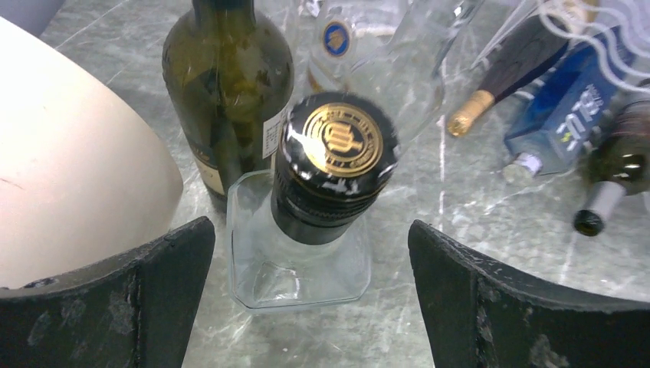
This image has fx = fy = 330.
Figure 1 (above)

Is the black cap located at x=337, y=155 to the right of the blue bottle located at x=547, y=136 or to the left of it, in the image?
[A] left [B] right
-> [A]
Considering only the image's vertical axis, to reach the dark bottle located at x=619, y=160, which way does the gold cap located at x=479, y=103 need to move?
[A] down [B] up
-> [A]
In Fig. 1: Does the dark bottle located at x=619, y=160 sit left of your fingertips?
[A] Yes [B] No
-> [B]
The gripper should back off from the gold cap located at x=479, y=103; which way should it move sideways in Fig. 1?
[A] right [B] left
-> [B]
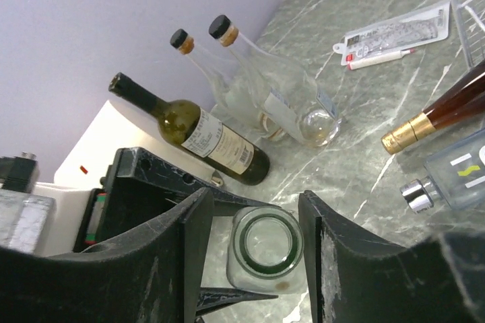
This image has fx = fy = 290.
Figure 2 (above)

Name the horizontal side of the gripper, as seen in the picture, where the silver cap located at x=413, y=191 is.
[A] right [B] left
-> [A]
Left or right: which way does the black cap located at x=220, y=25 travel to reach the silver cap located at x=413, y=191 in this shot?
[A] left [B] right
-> [B]
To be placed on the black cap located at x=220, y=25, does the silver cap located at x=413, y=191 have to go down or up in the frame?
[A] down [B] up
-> [B]
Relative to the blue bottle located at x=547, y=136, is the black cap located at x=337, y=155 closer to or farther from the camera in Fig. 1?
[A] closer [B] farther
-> [A]
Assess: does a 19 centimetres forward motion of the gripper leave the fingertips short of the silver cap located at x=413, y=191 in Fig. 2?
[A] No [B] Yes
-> [A]
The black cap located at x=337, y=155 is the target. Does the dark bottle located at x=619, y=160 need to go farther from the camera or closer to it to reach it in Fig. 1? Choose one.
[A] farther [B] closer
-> [B]
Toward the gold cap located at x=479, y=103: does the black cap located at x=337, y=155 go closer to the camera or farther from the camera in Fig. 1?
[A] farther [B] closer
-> [A]
